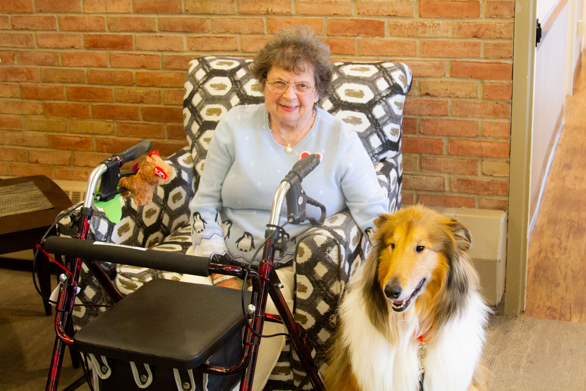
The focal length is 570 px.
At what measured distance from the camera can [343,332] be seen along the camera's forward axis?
5.21 ft

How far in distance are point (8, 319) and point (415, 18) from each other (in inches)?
88.1

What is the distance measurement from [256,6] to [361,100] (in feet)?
2.46

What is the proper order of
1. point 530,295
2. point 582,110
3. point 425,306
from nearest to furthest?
1. point 425,306
2. point 530,295
3. point 582,110

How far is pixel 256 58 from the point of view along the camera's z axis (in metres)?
1.89

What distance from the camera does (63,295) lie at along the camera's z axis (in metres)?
1.53

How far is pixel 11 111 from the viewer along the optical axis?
316 centimetres

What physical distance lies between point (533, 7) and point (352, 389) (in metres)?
1.66

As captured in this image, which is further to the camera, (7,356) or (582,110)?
(582,110)

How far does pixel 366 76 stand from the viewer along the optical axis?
7.45 feet

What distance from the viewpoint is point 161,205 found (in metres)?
2.21

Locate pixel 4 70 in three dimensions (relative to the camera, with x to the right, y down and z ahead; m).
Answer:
(-1.57, -0.68, 3.09)

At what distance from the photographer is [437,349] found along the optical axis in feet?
4.73

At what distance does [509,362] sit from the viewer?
2.19 m

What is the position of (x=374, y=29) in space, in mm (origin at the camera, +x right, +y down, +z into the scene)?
(355, -728, 2486)

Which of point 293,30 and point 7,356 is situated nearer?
point 293,30

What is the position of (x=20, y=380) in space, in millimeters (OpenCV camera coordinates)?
(-1021, 693, 2127)

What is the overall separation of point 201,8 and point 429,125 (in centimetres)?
120

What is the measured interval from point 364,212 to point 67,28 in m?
1.98

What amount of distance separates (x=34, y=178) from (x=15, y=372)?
36.5 inches

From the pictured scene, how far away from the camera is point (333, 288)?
66.4 inches

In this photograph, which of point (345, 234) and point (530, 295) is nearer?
point (345, 234)

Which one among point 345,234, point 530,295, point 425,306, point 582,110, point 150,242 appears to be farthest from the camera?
point 582,110
